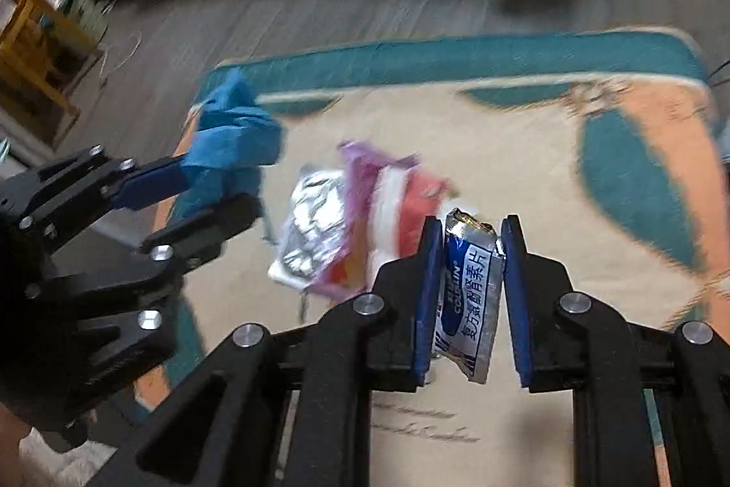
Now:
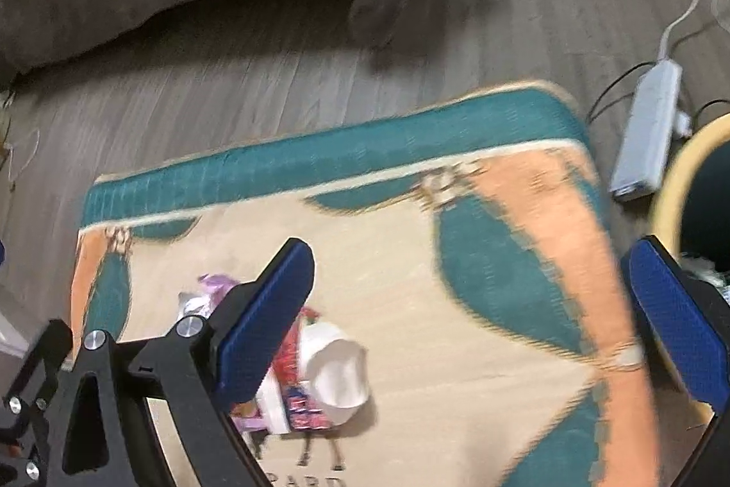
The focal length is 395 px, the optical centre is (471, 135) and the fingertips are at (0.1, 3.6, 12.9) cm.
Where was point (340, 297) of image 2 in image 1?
[481, 182]
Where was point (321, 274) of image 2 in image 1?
[465, 160]
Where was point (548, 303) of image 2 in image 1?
[672, 217]
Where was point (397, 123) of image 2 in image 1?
[555, 39]
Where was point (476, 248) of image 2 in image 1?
[614, 157]
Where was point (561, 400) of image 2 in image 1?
[668, 311]
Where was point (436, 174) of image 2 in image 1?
[585, 87]
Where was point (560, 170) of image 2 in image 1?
[691, 105]
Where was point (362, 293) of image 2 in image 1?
[502, 181]
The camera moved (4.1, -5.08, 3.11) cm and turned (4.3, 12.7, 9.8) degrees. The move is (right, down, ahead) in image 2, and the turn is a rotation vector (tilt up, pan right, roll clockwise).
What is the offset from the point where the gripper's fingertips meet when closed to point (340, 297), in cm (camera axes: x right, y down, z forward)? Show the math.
Match in image 1: (481, 182)
Lens distortion: too large to triangulate
Depth by eye ≈ 24.3 cm
Right of the camera ≈ -9.0 cm
Down from the camera ≈ 11.1 cm
From the fingertips = (right, down, depth) - fingertips = (-9.0, 11.1, 24.3) - (0.1, 3.6, 12.9) = (-9.1, 7.5, 11.4) cm
Between the fingers? no
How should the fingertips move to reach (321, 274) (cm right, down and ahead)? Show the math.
Match in image 1: (465, 160)
Lens distortion: too large to triangulate
Depth by eye ≈ 25.0 cm
Right of the camera ≈ -10.5 cm
Down from the camera ≈ 9.7 cm
From the fingertips = (right, down, depth) - fingertips = (-10.5, 9.7, 25.0) - (0.1, 3.6, 12.9) = (-10.6, 6.1, 12.1) cm
Between the fingers? no
